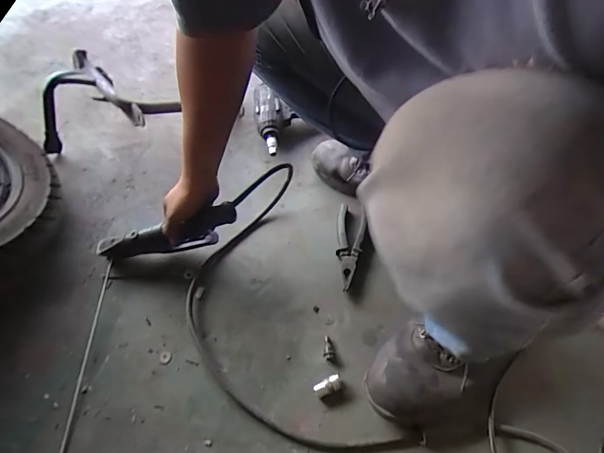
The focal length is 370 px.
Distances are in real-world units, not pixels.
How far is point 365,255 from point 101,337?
1.458 feet

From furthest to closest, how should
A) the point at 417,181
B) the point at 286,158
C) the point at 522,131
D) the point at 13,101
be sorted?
the point at 13,101 → the point at 286,158 → the point at 417,181 → the point at 522,131

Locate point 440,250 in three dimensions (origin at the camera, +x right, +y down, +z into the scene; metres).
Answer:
(0.065, 0.011, 0.176)

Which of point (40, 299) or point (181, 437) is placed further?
point (40, 299)

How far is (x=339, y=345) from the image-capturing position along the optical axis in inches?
22.28

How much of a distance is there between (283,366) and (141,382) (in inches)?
8.27

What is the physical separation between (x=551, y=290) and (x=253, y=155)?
70.8cm

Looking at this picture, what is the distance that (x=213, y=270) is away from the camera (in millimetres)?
653

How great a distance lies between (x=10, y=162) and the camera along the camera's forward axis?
671 millimetres

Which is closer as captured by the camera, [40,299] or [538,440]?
[538,440]

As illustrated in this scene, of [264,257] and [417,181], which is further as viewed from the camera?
[264,257]

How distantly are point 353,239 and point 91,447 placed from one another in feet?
1.615

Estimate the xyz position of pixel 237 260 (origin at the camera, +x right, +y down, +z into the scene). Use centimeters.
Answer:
(-11.6, 6.0, 66.3)

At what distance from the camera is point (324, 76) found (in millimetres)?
506

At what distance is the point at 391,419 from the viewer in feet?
1.545

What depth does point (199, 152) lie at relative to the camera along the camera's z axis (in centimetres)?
53.0

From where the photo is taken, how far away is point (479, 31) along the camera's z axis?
0.690 ft

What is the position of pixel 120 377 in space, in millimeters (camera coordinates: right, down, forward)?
(-269, 224, 553)

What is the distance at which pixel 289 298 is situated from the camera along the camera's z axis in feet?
2.032

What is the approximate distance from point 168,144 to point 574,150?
80.1 centimetres

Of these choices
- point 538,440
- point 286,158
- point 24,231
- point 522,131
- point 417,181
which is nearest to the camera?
point 522,131

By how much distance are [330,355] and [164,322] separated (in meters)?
0.272

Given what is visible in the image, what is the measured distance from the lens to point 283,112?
80.8 cm
